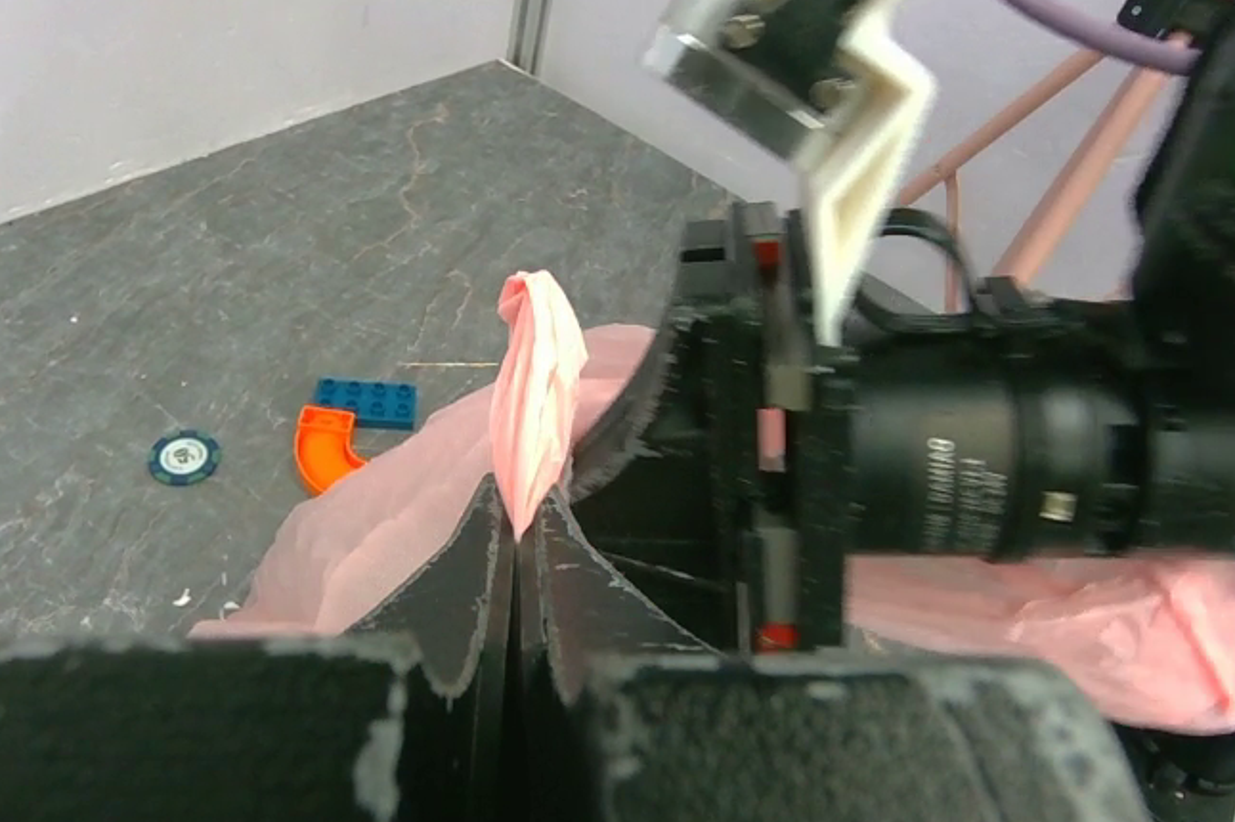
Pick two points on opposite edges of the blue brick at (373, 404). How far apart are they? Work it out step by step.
Physical size ≈ 6.3 cm
Endpoints: (313, 401), (415, 407)
Size in pixels = √((415 - 313)² + (407 - 401)²) = 102 px
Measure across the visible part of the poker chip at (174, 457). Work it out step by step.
Physical size ≈ 3.9 cm
Endpoints: (150, 457), (218, 457)
Size in pixels = 218 - 150 = 68 px
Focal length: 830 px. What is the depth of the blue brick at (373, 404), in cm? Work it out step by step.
Distance = focal length × physical size / size in pixels = 830 × 6.3 / 102 = 51.3 cm
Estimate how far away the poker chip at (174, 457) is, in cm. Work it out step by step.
Distance = focal length × physical size / size in pixels = 830 × 3.9 / 68 = 47.6 cm
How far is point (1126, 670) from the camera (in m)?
0.192
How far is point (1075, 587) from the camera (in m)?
0.195
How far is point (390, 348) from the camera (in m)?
0.577
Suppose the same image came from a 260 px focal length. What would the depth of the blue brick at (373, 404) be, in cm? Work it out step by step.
Distance = focal length × physical size / size in pixels = 260 × 6.3 / 102 = 16.1 cm
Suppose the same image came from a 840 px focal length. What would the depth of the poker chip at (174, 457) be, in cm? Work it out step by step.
Distance = focal length × physical size / size in pixels = 840 × 3.9 / 68 = 48.2 cm
